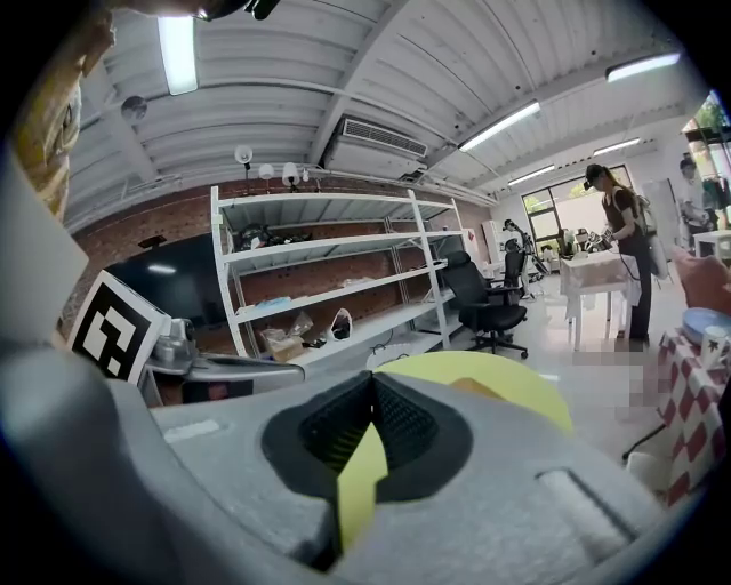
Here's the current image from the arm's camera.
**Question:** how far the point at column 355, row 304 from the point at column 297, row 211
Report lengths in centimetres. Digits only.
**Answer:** 127

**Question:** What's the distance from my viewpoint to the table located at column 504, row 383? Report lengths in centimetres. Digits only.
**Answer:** 35

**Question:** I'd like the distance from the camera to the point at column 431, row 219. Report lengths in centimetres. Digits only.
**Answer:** 309

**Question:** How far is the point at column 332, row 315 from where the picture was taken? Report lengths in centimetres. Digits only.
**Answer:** 203

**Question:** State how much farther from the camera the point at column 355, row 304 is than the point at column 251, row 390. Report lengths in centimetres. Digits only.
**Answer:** 207

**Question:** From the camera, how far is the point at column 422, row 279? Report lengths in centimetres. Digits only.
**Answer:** 284

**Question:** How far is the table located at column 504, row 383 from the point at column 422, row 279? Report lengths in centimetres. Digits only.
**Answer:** 257

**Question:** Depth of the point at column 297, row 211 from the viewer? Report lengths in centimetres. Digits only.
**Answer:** 153

